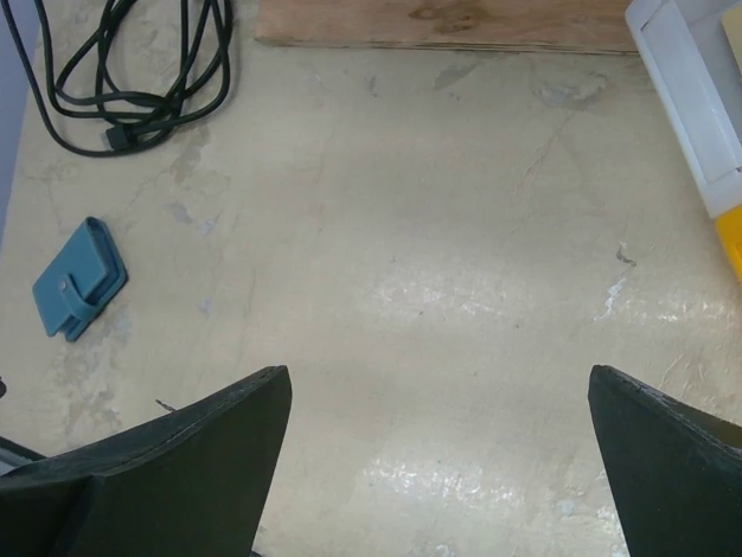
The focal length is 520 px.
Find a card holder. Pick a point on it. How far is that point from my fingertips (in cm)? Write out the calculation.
Where the fingertips would meet: pixel (436, 383), depth ≈ 14.8 cm
Card holder: pixel (83, 279), depth ≈ 48.0 cm
Forward = object depth − fingertip depth = 48.0 − 14.8 = 33.2 cm
Right of the fingertips ≈ -33.7 cm
Down from the fingertips ≈ -3.8 cm
Straight-line distance = √(forward² + right² + down²) = √(33.2² + (-33.7)² + (-3.8)²) = 47.5 cm
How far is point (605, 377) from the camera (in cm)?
13.3
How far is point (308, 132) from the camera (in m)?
0.41
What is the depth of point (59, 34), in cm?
56.6
